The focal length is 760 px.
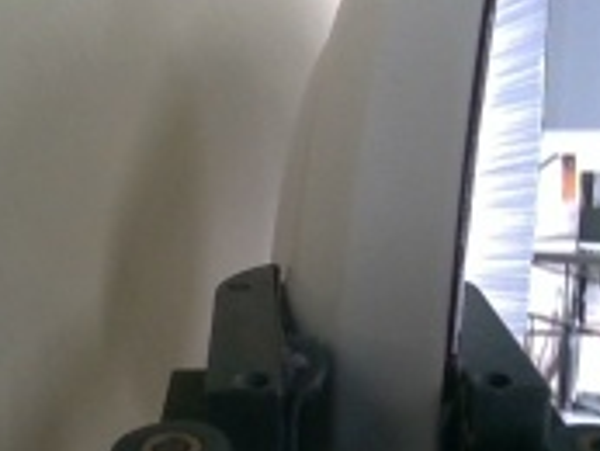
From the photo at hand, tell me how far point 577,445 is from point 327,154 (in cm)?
4.2

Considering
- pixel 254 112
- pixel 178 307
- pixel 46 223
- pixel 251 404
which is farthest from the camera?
pixel 254 112

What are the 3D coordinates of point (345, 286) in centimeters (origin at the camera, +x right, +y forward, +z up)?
(0.5, 8.0, -0.7)

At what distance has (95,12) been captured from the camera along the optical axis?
0.136m

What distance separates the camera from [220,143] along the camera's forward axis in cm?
17.7

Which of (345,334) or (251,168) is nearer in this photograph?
(345,334)

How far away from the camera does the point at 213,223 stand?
17.7 cm

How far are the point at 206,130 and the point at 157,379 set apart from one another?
0.186ft

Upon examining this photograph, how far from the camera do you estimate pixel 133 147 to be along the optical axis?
0.148 metres

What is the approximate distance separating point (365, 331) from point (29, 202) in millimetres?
70

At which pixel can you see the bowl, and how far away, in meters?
[376,272], 0.079 meters

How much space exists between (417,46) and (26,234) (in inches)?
2.91

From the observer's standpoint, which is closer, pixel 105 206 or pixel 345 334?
pixel 345 334

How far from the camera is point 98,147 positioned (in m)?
0.139

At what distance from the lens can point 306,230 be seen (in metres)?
0.090

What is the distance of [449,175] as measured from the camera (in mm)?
79

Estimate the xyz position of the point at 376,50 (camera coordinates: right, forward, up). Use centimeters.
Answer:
(0.8, 8.5, 1.9)

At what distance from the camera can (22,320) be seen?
4.83 inches
